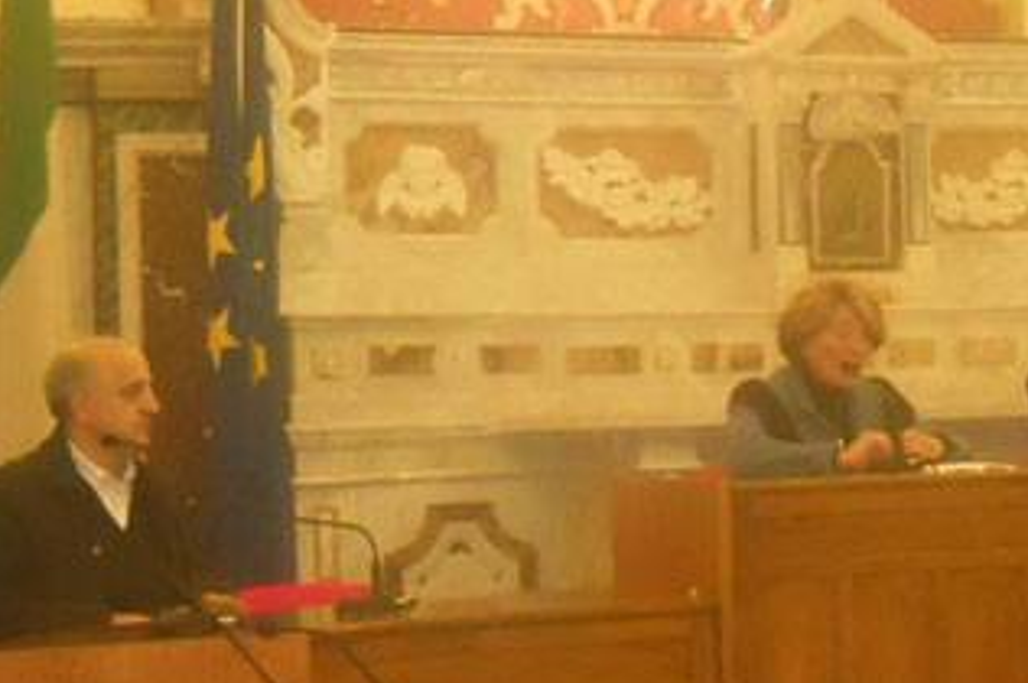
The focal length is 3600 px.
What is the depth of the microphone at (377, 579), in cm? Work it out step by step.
Opposite edges: (297, 515), (412, 609)
Actual size parallel to the image plane ≈ 27.1 cm
Size in the image = sqrt((412 - 297)^2 + (609 - 515)^2) = 149 px
Distance from the camera = focal length * actual size / size in the image = 3600 * 27.1 / 149 = 654.8 cm
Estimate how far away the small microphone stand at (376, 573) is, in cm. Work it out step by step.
Opposite edges: (294, 518), (408, 610)
Actual size parallel to the image plane ≈ 26.9 cm
Size in the image = sqrt((408 - 294)^2 + (610 - 518)^2) = 146 px
Distance from the camera = focal length * actual size / size in the image = 3600 * 26.9 / 146 = 663.3 cm
